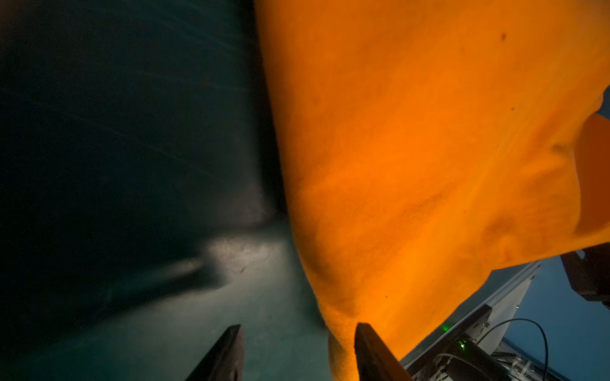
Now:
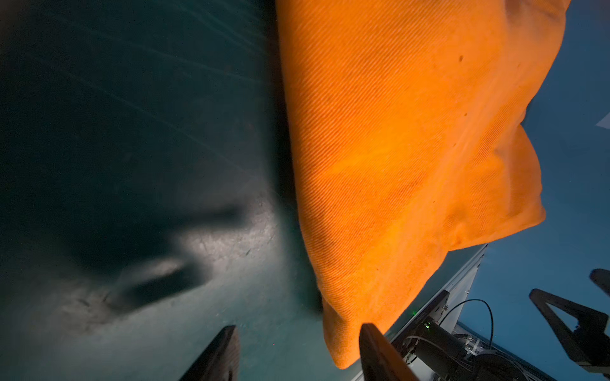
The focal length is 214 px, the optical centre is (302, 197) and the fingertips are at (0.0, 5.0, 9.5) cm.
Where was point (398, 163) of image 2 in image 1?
[416, 173]
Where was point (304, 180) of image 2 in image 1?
[293, 194]
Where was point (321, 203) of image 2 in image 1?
[312, 221]
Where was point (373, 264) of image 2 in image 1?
[379, 291]
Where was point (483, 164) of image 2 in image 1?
[536, 165]
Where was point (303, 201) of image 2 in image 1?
[294, 217]
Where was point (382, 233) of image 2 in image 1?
[392, 256]
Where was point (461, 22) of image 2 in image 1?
out of view
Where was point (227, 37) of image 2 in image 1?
[202, 43]
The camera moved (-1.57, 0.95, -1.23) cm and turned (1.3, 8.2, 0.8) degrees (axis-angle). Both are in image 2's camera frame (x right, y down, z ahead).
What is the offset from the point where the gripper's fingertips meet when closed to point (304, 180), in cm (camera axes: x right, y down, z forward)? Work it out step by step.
Match in image 1: (293, 194)
Lens distortion: small
Corrected for the turn = (293, 194) rotated by (-1.3, -8.2, -0.8) degrees = (262, 199)
Parallax in x = 262 - 304 = -42 px
Pixels from centre = 262 - 302 = -40 px
Depth = (focal length · move right - pixels from centre · move ahead) / parallax = (214 · (-1.57) - (-40) · (-1.23)) / (-42) = (-335.98 - 49.2) / (-42) = -385.18 / (-42) = 9.2 cm
Right of the camera = (x - centre x) · depth / focal length = (304 - 302) · 9.2 / 214 = 0.1 cm
Down from the camera = (y - centre y) · depth / focal length = (180 - 197) · 9.2 / 214 = -0.7 cm
Offset = (right, down, depth) - fingertips = (0.1, -0.7, 9.2) - (0.0, 5.0, 9.5) = (0.1, -5.7, -0.3) cm
Between the fingers? no
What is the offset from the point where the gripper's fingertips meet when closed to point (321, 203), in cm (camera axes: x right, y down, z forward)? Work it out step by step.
Match in image 1: (312, 221)
Lens distortion: small
Corrected for the turn = (312, 221) rotated by (-1.3, -8.2, -0.8) degrees = (282, 226)
Parallax in x = 282 - 321 = -39 px
Pixels from centre = 282 - 302 = -20 px
Depth = (focal length · move right - pixels from centre · move ahead) / parallax = (214 · (-1.57) - (-20) · (-1.23)) / (-39) = (-335.98 - 24.6) / (-39) = -360.58 / (-39) = 9.2 cm
Right of the camera = (x - centre x) · depth / focal length = (321 - 302) · 9.2 / 214 = 0.8 cm
Down from the camera = (y - centre y) · depth / focal length = (203 - 197) · 9.2 / 214 = 0.3 cm
Offset = (right, down, depth) - fingertips = (0.8, 0.3, 9.2) - (0.0, 5.0, 9.5) = (0.8, -4.7, -0.3) cm
Between the fingers? no
